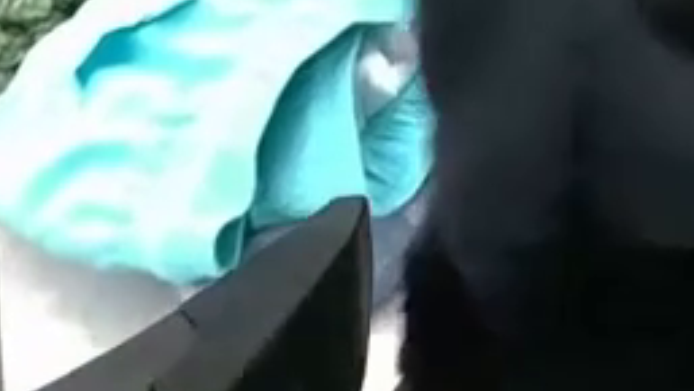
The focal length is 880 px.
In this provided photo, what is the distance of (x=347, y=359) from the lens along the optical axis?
0.306 feet

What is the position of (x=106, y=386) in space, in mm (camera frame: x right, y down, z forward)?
(-16, 13, 65)

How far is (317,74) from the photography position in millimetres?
361

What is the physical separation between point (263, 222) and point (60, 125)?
107mm

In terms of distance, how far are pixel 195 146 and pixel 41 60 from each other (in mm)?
109

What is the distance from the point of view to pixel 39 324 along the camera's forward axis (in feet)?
1.438

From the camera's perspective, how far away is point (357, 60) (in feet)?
1.203

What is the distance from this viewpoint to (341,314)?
8.9 centimetres

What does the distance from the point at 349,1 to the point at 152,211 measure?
0.119 metres

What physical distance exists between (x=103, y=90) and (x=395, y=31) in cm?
13.6

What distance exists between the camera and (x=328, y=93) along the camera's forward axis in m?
0.355

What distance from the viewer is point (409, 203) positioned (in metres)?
0.351

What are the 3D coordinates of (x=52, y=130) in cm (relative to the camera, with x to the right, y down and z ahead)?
(-12.8, -3.0, 40.4)

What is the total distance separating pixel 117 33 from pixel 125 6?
0.048ft

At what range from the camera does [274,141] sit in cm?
36.1

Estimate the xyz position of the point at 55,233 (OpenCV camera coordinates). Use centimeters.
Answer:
(-12.2, 1.5, 39.3)

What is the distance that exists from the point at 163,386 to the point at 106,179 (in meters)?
0.333

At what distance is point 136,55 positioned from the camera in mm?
412
